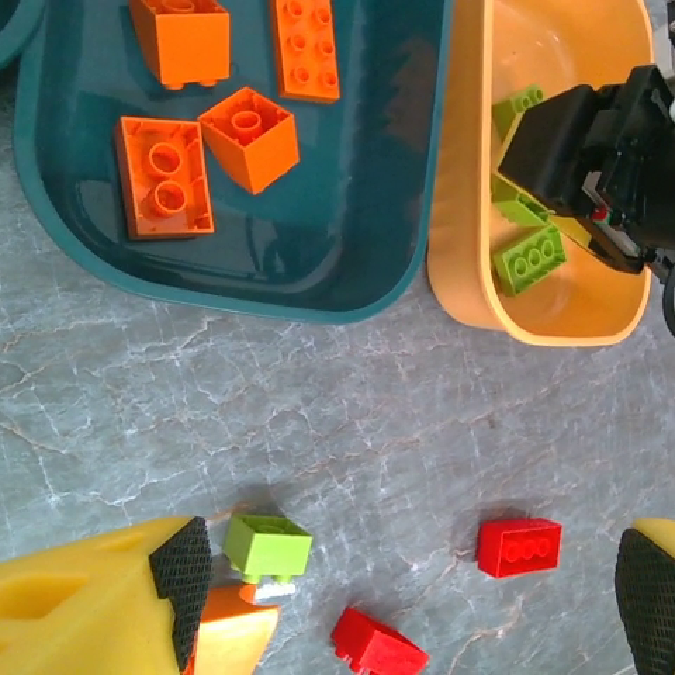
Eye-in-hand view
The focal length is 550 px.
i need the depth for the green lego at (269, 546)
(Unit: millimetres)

259

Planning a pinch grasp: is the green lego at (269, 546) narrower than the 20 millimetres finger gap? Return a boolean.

false

